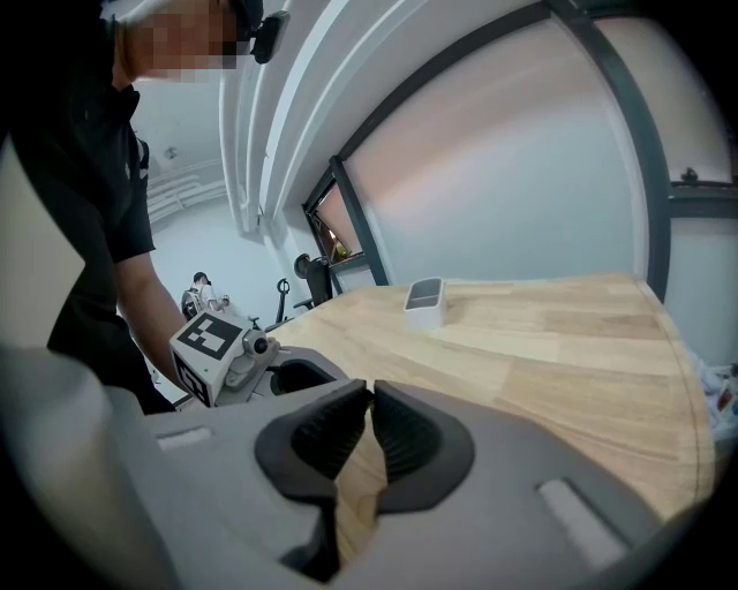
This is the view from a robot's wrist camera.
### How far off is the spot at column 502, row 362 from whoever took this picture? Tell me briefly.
Depth: 23.5 cm.

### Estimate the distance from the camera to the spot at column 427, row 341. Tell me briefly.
Somewhere near 37.6 cm.

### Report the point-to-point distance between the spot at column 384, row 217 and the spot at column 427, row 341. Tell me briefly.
Just about 114.8 cm.

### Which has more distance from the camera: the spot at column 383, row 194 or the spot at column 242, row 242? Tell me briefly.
The spot at column 242, row 242.

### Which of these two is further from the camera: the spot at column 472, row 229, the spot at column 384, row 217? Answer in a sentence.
The spot at column 384, row 217 is the farther one.

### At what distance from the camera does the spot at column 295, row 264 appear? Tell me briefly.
122.3 cm or so.

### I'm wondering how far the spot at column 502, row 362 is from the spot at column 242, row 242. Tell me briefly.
Around 325.5 cm.

